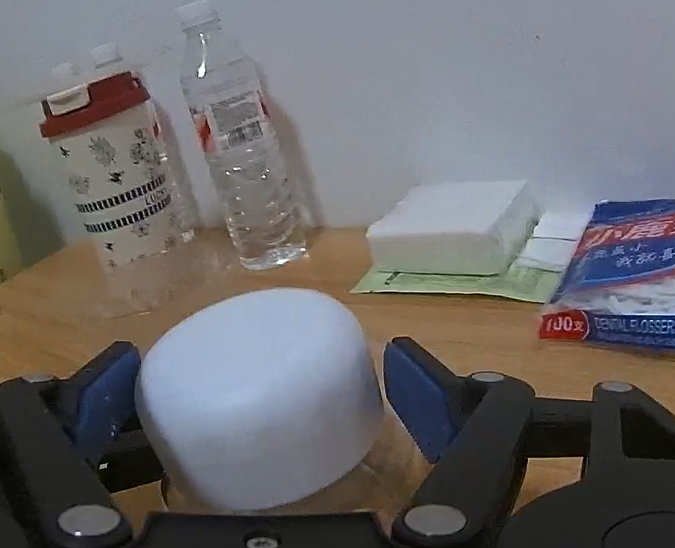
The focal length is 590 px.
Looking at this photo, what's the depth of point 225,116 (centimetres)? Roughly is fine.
Around 41 centimetres.
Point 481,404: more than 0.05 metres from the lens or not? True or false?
True.
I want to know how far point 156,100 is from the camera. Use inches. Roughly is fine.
Approximately 21 inches.
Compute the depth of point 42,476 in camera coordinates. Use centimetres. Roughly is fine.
6 centimetres or so.
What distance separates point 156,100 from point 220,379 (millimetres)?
My estimate is 487 millimetres.
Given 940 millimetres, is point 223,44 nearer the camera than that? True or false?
True.
